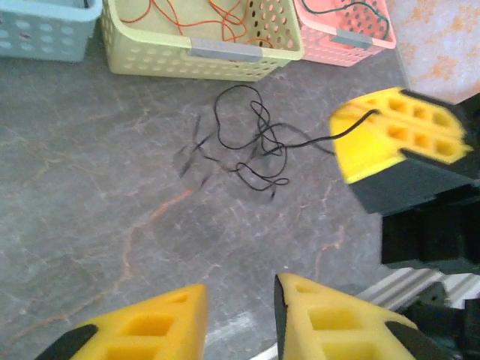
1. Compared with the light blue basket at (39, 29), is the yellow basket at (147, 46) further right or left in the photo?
right
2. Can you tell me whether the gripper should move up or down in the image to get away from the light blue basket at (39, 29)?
down
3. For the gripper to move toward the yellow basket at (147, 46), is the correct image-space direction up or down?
up
